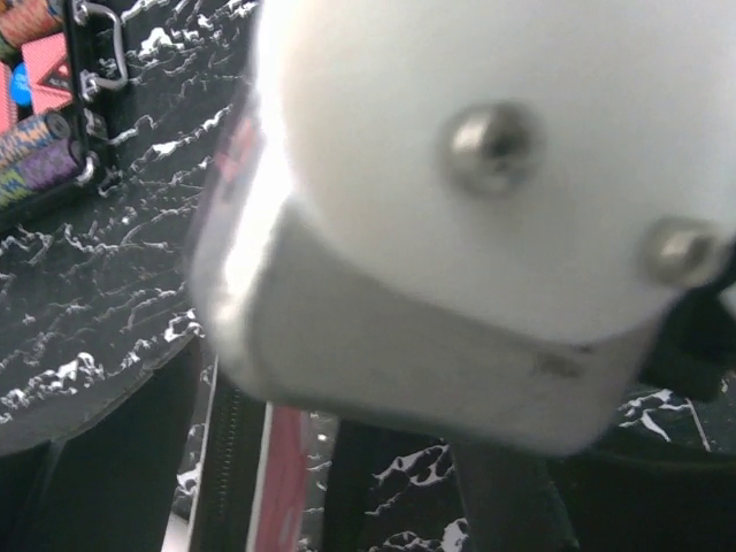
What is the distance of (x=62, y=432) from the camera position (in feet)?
0.223

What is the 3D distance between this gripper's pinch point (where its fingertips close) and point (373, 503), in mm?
285

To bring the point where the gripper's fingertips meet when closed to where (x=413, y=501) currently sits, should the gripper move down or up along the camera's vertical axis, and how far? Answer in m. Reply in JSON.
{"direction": "down", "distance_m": 0.151}

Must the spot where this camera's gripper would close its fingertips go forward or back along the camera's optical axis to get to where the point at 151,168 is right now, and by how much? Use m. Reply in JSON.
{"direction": "forward", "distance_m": 0.343}

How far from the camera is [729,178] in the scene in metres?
0.041

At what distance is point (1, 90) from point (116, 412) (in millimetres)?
644

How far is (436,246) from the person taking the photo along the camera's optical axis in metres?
0.039

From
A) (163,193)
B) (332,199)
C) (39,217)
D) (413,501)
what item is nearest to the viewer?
(332,199)

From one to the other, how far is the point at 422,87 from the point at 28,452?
0.191 ft

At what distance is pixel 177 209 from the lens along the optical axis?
47.5cm

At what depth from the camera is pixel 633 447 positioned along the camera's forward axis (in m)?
0.073

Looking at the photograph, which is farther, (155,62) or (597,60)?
(155,62)

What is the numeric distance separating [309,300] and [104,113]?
58.6 cm

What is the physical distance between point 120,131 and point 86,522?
532 mm

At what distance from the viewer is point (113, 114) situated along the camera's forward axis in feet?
1.695

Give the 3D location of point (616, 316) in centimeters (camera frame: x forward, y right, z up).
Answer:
(4.1, 2.0, -0.3)

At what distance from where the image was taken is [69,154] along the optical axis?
0.470 metres

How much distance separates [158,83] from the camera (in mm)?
504

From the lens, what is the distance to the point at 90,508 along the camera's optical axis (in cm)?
6.8

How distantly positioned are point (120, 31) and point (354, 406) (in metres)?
0.623

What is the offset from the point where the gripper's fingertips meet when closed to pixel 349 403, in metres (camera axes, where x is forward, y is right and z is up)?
(-0.106, 0.014, 0.008)

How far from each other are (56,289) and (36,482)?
21.31 inches

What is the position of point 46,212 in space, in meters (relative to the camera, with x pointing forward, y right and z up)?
(0.525, -0.359, 0.072)

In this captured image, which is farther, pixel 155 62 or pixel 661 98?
pixel 155 62

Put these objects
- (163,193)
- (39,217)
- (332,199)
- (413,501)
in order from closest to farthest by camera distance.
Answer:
(332,199) < (413,501) < (163,193) < (39,217)

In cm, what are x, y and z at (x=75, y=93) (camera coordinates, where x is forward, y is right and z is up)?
(48.3, -29.9, 18.7)

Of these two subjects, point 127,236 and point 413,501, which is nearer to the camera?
point 413,501
